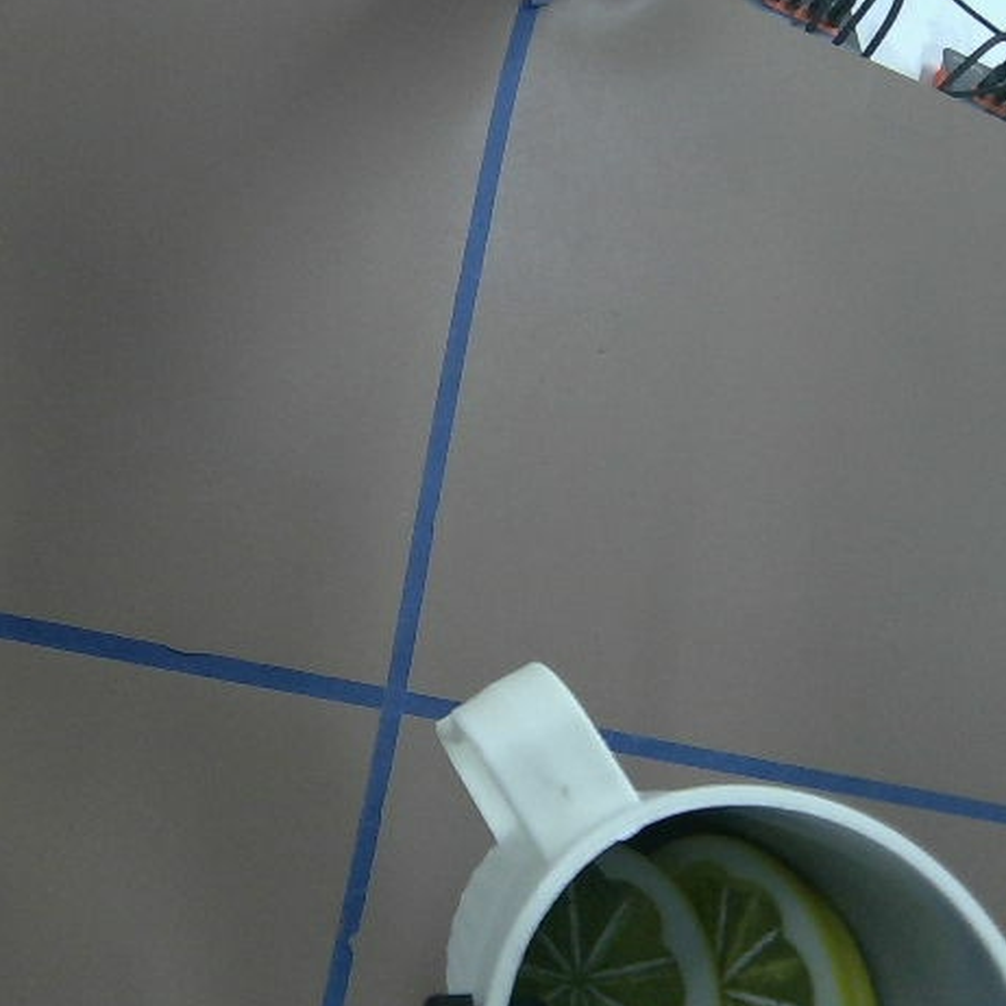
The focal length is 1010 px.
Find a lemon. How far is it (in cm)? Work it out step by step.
Pixel: (789, 961)
Endpoints: (715, 959), (833, 908)
Size in pixels = √((833 - 715)² + (959 - 908)²) = 129 px
Real size ≈ 3.0 cm
Distance = focal length × real size / size in pixels = 1010 × 3.0 / 129 = 23.5 cm
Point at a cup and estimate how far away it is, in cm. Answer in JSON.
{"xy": [556, 800], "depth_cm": 19.5}
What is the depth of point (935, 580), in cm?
55.3
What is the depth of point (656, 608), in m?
0.497
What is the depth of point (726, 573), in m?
0.511
